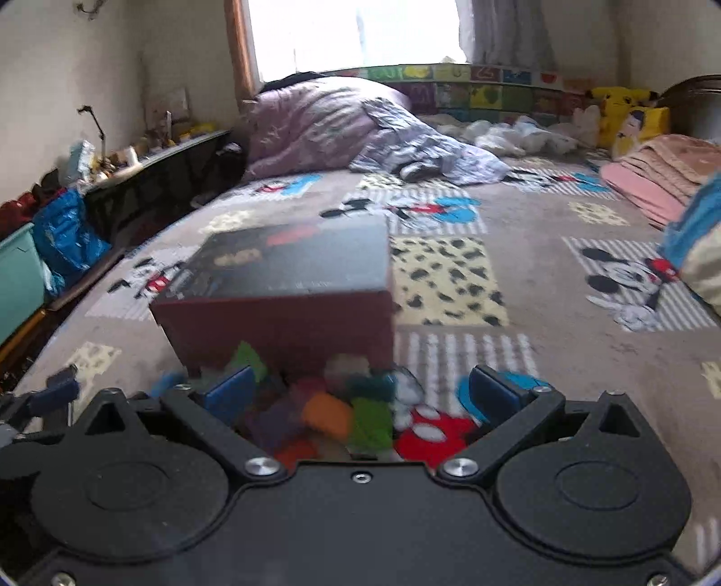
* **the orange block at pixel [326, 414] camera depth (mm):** 304
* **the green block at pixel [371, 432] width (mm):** 36
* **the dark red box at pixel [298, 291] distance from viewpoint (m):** 0.32
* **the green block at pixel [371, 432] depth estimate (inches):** 11
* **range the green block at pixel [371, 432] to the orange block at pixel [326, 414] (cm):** 5
